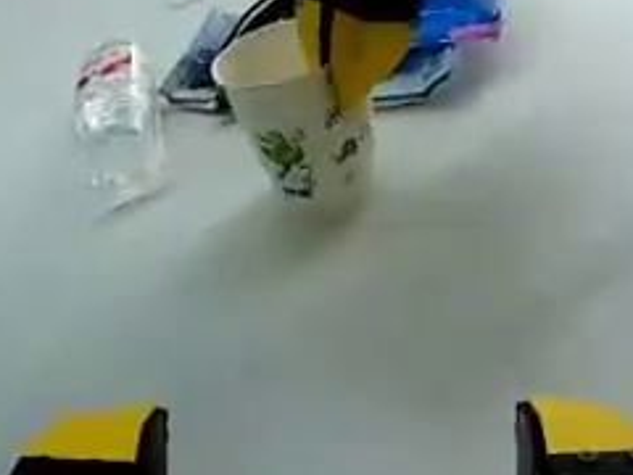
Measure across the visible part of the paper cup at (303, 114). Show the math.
Actual span ≈ 9.6 cm
Endpoints: (258, 29), (350, 201)
Span in pixels = √((350 - 258)² + (201 - 29)²) = 195 px
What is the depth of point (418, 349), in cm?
21.0
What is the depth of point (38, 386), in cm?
22.3
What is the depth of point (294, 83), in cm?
22.3
